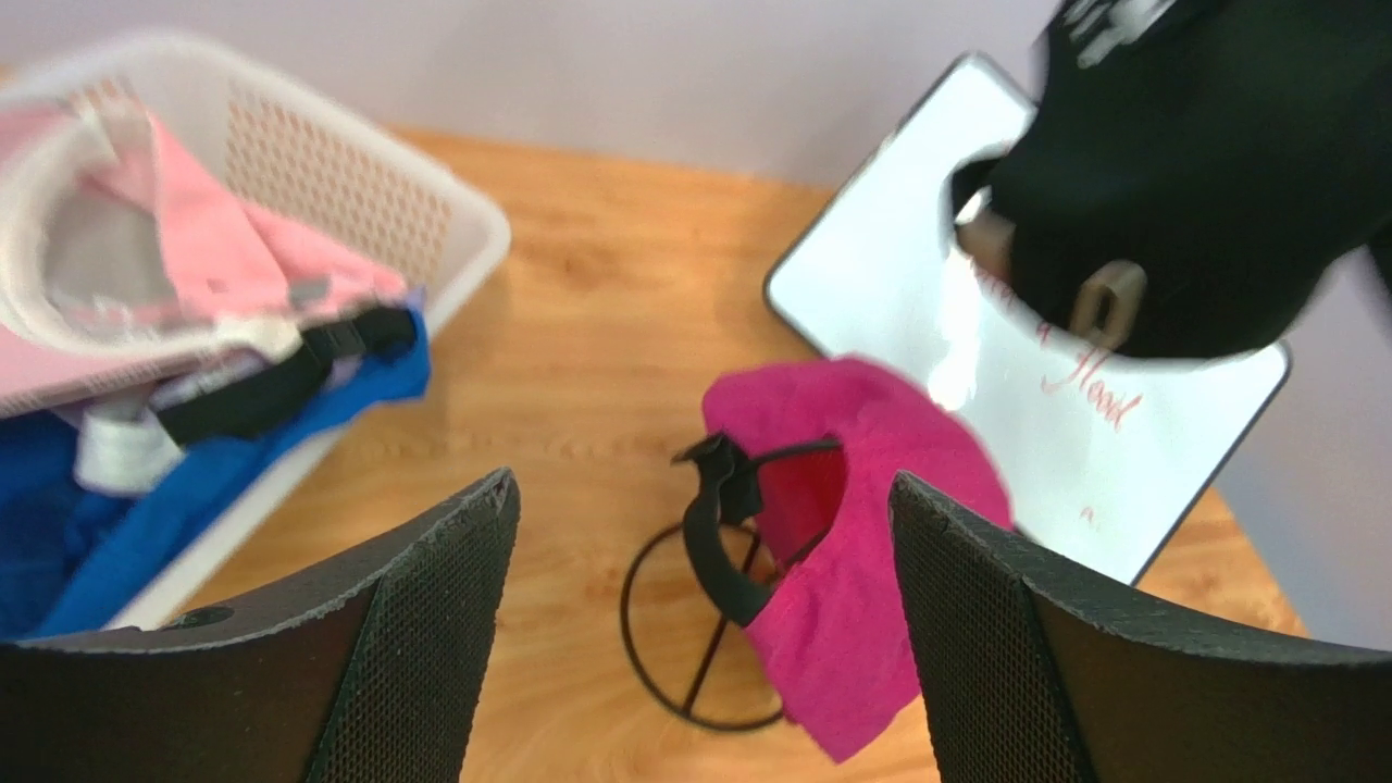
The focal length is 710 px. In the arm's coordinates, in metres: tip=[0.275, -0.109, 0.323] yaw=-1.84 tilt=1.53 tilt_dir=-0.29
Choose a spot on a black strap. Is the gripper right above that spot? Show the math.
Black strap: pixel (239, 411)
Where the gripper would land: (505, 760)
Offset right in the image ≈ -0.145 m
Offset up in the image ≈ 0.094 m
Image right, in the arm's axes = (cos(yaw), sin(yaw)) = (cos(-1.84), sin(-1.84)) = (-0.266, -0.964)
Image up, in the arm's axes = (-sin(yaw), cos(yaw)) = (0.964, -0.266)
Move = offset right × image right + offset up × image up = -0.145 × (-0.266, -0.964) + 0.094 × (0.964, -0.266) = (0.129, 0.115) m
Target = tip + move = (0.275, -0.109) + (0.129, 0.115) = (0.404, 0.006) m
Distance to move = √(0.129² + 0.115²) = 0.173 m
Lined up (within 0.02 m)? 0.173 ≥ 0.02, so no
